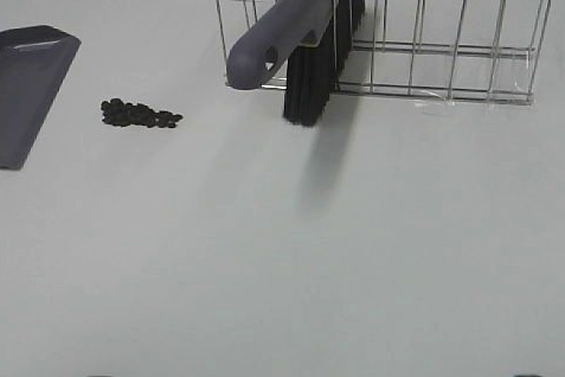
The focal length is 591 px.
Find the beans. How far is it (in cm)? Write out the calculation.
Location: (141, 115)
Edge pixels: (101, 112), (178, 114)
Size in pixels = sqrt((178 - 101)^2 + (114 - 112)^2) = 77 px
True size: about 7.6 cm
Depth = focal length * true size / size in pixels = 591 * 7.6 / 77 = 58.3 cm
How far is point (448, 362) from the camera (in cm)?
38.5
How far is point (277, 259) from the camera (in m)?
0.448
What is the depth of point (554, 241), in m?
0.444
